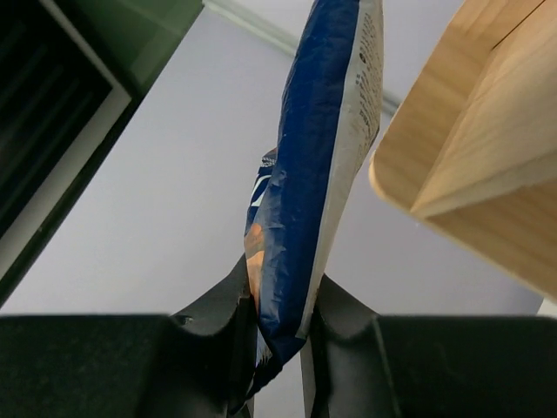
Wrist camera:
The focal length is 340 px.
**Point [25, 185] further away than point [92, 230]?
[A] Yes [B] No**
[A]

**I need to know which is nearer the camera, point [305, 165] or point [200, 212].
[A] point [200, 212] [B] point [305, 165]**
[B]

**Order point [90, 33] and point [475, 192] by distance to the camera: which is closest?
[A] point [90, 33] [B] point [475, 192]**
[B]

**Estimate the distance that separates point [92, 230] and point [352, 221].
[A] 421.3 centimeters [B] 212.0 centimeters [C] 53.7 centimeters [D] 106.7 centimeters**
[C]

